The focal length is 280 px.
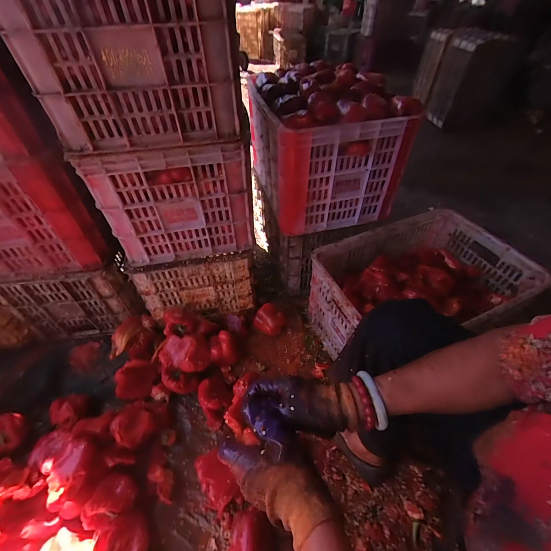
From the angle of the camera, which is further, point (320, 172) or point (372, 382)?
point (320, 172)

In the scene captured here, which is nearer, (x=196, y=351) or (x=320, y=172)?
(x=320, y=172)

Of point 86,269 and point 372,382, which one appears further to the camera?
point 86,269

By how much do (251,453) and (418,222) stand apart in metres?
0.834

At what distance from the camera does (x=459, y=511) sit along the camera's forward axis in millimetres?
588

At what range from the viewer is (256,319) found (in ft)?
3.009

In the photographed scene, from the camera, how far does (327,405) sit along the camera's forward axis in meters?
0.342

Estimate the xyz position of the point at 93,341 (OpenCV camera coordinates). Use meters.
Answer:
(-0.593, 0.214, 0.904)

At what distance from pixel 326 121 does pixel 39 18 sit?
511mm

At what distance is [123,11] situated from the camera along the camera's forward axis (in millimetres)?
396

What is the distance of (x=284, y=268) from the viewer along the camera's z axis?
950 mm

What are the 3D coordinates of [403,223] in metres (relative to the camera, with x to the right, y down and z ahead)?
(0.402, -0.163, 0.873)

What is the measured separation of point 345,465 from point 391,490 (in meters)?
0.109

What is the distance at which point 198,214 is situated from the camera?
0.662 meters

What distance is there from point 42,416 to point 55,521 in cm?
26.9

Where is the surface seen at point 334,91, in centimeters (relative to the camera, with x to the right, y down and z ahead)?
(15.1, -47.2, 70.9)

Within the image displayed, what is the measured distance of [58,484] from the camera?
21.97 inches

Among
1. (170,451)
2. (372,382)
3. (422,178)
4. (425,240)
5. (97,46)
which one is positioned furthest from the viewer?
(422,178)

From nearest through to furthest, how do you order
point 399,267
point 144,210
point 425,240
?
1. point 144,210
2. point 399,267
3. point 425,240

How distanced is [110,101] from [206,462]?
740mm

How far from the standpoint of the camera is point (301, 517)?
268 mm

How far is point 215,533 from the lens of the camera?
0.590 m

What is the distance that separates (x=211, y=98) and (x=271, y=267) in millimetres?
703
